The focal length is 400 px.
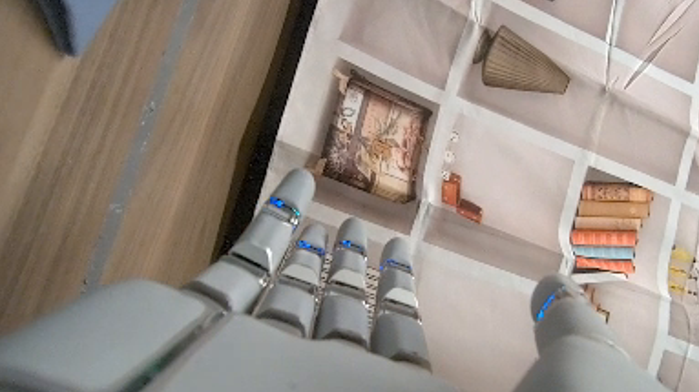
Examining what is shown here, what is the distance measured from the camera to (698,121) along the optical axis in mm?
541

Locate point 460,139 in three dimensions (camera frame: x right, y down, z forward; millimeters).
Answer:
(149, -68, 526)

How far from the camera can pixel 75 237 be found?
0.243m

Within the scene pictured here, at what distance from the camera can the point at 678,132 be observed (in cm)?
53.6

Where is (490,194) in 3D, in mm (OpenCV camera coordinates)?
(186, -2, 511)

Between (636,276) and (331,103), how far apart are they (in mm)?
460

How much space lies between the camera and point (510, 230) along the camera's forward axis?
1.632ft

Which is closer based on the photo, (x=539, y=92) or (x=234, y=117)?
(x=234, y=117)

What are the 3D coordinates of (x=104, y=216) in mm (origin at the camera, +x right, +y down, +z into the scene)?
(-142, 13, 265)

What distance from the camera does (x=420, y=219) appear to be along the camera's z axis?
485 mm

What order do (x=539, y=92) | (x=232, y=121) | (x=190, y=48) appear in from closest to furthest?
1. (x=190, y=48)
2. (x=232, y=121)
3. (x=539, y=92)

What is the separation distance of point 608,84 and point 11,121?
0.621 metres

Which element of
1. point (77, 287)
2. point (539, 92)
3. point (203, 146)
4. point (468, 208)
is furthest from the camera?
point (539, 92)

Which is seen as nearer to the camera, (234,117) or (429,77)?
(234,117)

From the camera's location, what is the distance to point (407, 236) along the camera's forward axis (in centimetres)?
48.4

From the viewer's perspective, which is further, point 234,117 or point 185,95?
point 234,117

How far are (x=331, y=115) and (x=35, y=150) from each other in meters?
0.330

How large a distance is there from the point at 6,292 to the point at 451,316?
399mm

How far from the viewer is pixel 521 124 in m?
0.534

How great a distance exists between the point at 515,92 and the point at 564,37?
102 mm

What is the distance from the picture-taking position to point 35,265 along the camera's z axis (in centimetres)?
21.8

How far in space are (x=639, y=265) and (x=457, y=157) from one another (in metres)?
0.296

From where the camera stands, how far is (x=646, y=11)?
1.850 ft
